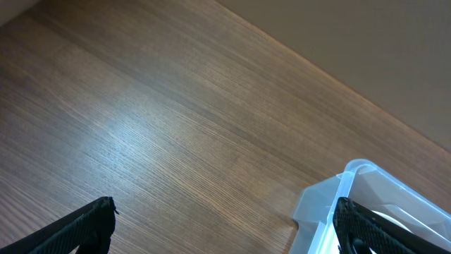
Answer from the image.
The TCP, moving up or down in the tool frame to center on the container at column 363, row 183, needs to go 0.130 meters down.
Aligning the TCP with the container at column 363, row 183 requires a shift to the right.
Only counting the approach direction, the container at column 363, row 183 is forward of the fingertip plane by 0.171 meters.
